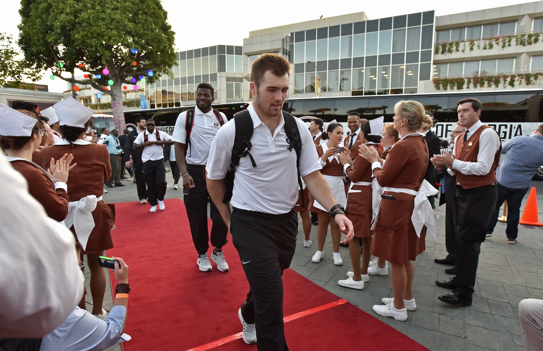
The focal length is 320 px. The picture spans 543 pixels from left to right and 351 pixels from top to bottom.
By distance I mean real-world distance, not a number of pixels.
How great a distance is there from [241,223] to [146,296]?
2.11 m

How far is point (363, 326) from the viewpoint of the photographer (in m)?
3.04

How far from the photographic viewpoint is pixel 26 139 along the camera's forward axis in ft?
7.07

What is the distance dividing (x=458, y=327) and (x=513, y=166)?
3733 mm

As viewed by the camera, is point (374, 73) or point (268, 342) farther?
point (374, 73)

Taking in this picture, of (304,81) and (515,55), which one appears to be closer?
(515,55)

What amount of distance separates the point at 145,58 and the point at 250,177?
79.4 feet

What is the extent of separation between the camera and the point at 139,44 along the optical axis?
838 inches

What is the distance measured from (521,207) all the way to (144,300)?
925 centimetres

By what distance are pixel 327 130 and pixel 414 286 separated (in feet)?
7.92

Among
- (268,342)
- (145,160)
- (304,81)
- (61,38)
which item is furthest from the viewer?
(304,81)

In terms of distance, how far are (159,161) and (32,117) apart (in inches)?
213

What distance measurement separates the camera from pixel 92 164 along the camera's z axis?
2.92 metres

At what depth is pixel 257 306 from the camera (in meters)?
2.09

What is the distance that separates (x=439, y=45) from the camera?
89.8 ft

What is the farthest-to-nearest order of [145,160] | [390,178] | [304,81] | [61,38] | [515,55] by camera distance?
[304,81], [515,55], [61,38], [145,160], [390,178]

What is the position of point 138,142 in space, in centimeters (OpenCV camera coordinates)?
(-328, -82, 780)

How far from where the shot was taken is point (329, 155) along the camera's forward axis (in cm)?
408

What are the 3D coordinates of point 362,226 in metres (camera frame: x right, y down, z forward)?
(1.08, 0.61, 3.74)

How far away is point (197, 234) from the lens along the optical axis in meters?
4.23

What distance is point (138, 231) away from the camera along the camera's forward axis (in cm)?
597

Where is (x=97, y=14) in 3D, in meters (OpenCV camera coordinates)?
(-10.54, -9.74, 19.12)

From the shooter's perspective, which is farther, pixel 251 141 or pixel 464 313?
pixel 464 313
